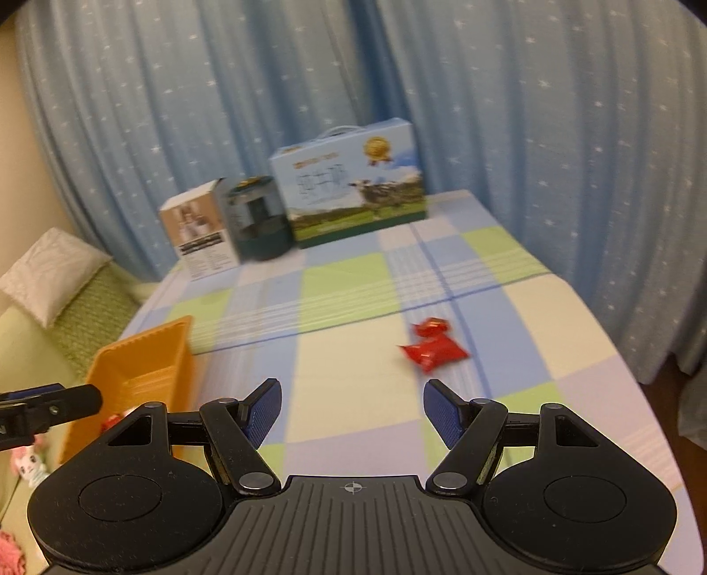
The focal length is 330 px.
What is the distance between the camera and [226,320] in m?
0.539

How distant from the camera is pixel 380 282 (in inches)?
20.22

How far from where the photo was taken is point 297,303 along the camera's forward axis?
52.7 cm

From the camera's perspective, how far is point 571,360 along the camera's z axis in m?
0.309

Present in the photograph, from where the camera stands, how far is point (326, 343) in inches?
17.22

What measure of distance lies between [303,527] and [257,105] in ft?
3.125

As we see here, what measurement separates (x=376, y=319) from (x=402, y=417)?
0.525ft

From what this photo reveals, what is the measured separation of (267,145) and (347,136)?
0.389 m

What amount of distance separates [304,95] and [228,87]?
8.83 inches

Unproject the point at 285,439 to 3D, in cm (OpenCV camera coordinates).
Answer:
(-7.1, 14.4, 33.3)

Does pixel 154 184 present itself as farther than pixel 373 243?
Yes

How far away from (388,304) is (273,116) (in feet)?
2.184

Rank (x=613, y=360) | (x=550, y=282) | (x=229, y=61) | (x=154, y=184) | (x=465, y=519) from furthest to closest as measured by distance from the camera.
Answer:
(x=154, y=184) > (x=229, y=61) > (x=550, y=282) > (x=613, y=360) > (x=465, y=519)

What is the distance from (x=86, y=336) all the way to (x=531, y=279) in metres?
1.393

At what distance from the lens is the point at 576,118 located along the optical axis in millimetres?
557

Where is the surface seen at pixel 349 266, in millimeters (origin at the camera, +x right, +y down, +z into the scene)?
(-4, -69, 576)

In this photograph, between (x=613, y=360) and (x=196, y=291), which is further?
(x=196, y=291)

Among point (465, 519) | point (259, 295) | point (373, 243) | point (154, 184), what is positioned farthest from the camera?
point (154, 184)

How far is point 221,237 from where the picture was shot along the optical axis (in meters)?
0.651

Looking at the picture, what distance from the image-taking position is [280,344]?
458 millimetres

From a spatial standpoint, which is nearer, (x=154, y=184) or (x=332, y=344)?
(x=332, y=344)

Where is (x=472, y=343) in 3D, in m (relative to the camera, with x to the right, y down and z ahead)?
(0.143, 0.044, 0.375)

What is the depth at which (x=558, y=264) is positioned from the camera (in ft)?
2.658
